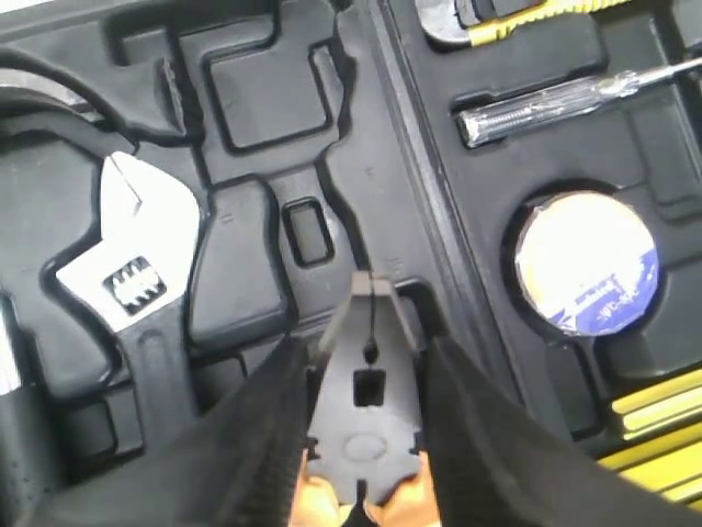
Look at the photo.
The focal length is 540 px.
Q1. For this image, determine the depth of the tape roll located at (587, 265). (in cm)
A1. ~19.3 centimeters.

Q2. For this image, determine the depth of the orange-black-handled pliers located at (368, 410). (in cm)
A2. ~10.9 centimeters.

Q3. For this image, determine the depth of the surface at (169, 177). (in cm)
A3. ~19.3 centimeters.

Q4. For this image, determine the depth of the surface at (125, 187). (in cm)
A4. ~19.1 centimeters.

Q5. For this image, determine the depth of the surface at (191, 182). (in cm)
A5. ~19.7 centimeters.

